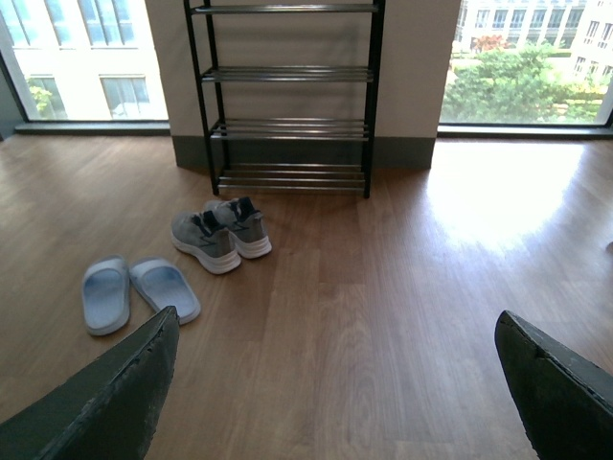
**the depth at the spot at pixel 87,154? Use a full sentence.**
From the lens, the spot at pixel 87,154 is about 160.4 cm away.

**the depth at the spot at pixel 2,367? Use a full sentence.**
From the lens, the spot at pixel 2,367 is about 69.9 cm away.

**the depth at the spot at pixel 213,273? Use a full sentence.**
From the lens, the spot at pixel 213,273 is about 92.9 cm away.

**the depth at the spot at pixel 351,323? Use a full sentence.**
From the lens, the spot at pixel 351,323 is about 78.9 cm away.

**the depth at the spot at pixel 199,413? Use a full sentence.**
From the lens, the spot at pixel 199,413 is about 62.9 cm away.

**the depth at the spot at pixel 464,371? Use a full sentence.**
From the lens, the spot at pixel 464,371 is about 68.9 cm away.

